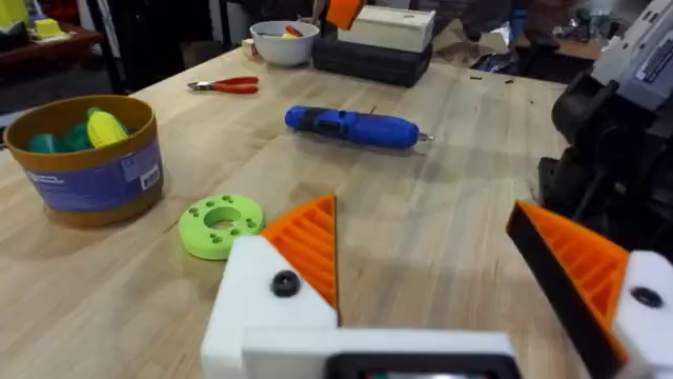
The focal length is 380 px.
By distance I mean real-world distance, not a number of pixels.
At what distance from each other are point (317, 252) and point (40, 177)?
341 millimetres

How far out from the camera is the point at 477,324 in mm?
335

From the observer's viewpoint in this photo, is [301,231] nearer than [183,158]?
Yes

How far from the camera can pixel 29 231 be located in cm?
40.3

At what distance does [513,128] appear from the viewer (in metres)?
0.659

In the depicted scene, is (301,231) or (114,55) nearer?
(301,231)

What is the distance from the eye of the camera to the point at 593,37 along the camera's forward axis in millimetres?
1483

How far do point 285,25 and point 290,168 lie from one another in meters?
0.522

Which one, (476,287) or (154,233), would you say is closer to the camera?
(476,287)

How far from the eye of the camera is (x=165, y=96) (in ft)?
2.297

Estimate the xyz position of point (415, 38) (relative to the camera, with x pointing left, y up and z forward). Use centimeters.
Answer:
(-16.8, 31.5, 78.0)

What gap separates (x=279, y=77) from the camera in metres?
0.806

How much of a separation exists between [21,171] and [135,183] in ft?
0.703

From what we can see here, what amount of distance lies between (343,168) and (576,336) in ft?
1.312

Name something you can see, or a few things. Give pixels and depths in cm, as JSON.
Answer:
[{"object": "white bowl", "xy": [284, 42], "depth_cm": 79.4}]

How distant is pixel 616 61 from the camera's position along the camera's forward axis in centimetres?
34.9

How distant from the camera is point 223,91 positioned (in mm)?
730

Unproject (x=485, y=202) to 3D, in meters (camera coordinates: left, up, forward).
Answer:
(-0.191, -0.012, 0.481)
